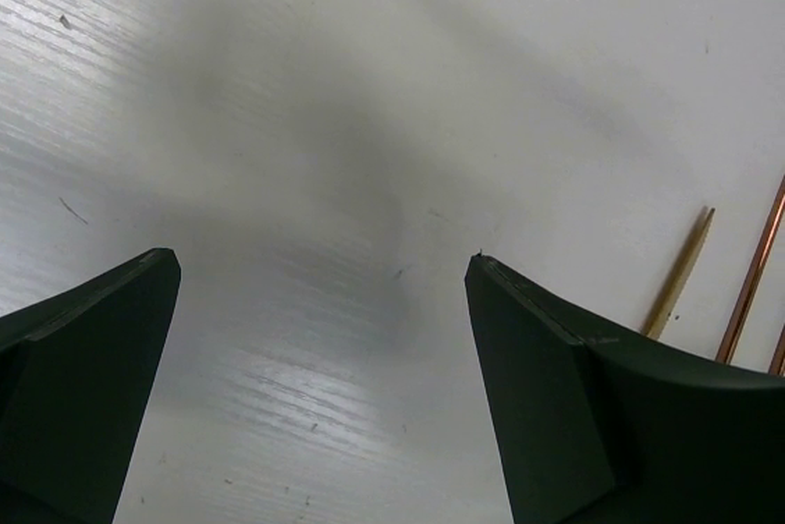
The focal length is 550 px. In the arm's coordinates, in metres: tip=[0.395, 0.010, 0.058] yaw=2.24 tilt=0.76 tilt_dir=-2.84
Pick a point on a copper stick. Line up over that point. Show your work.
Copper stick: pixel (739, 312)
Where the gripper would land: (282, 228)
Offset right in the image ≈ 0.231 m
Offset up in the image ≈ -0.060 m
Image right, in the arm's axes = (cos(yaw), sin(yaw)) = (cos(2.24), sin(2.24)) = (-0.620, 0.784)
Image up, in the arm's axes = (-sin(yaw), cos(yaw)) = (-0.784, -0.620)
Move = offset right × image right + offset up × image up = 0.231 × (-0.620, 0.784) + (-0.060) × (-0.784, -0.620) = (-0.096, 0.218) m
Goal = tip + move = (0.395, 0.010) + (-0.096, 0.218) = (0.299, 0.228) m
Length of the move = √((-0.096)² + 0.218²) = 0.238 m
Lined up to begin with (within 0.02 m)? 0.238 ≥ 0.02, so no
